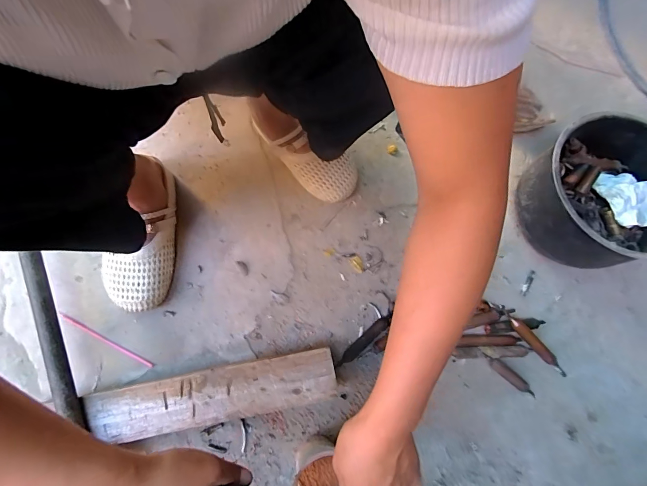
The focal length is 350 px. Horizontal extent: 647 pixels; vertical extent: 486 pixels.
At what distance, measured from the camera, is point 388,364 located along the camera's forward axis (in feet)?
1.037

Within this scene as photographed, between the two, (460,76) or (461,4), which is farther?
(460,76)

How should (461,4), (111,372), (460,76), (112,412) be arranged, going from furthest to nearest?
1. (111,372)
2. (112,412)
3. (460,76)
4. (461,4)

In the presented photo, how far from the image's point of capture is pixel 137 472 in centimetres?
28.1

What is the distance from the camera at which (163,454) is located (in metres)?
0.298

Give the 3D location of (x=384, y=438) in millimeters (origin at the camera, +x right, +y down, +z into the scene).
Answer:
(54, 173, 309)

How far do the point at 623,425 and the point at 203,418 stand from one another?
25.53 inches

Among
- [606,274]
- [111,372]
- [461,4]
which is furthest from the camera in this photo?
[606,274]

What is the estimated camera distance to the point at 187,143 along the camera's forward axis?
0.629 m

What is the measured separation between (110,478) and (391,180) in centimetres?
56.3

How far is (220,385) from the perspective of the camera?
0.489 metres

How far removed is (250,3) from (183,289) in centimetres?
46.8

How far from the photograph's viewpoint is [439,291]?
0.913 ft

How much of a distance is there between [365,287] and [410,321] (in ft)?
0.986

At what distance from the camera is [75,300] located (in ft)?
1.844

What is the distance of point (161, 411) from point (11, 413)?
10.38 inches

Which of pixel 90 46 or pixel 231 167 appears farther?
pixel 231 167

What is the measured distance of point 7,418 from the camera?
24.2 cm

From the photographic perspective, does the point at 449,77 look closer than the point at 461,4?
No

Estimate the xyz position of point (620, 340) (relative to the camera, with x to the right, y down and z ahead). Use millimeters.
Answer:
(513, 168, 602)

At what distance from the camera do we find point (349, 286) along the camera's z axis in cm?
59.8

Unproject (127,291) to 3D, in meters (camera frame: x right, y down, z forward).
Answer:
(-0.299, 0.073, 0.530)

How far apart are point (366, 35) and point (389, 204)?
1.447 ft
